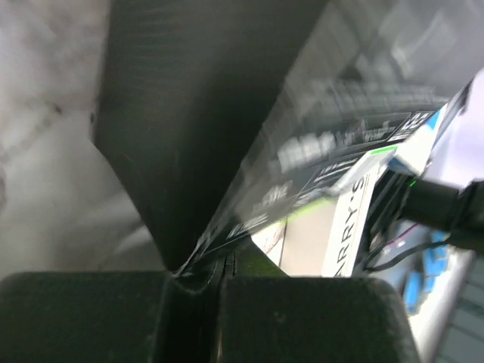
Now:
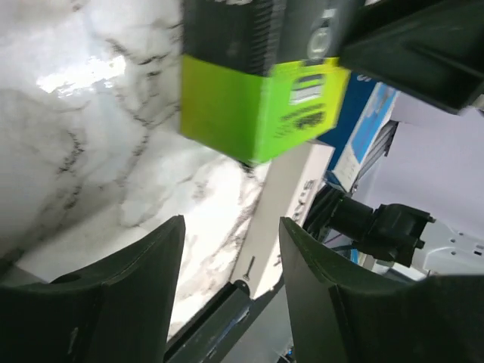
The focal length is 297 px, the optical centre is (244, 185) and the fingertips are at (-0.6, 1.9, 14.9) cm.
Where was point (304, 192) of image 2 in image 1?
[353, 196]
